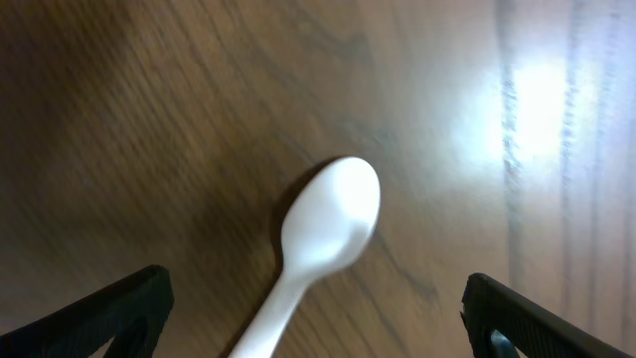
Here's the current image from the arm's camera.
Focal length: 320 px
Query: Alignment to the white spoon, two components please: lateral and vertical.
Result: Right 0.7 cm; up 0.4 cm
Query: how far ahead of the gripper tips is the white spoon along its axis
Result: 3.9 cm
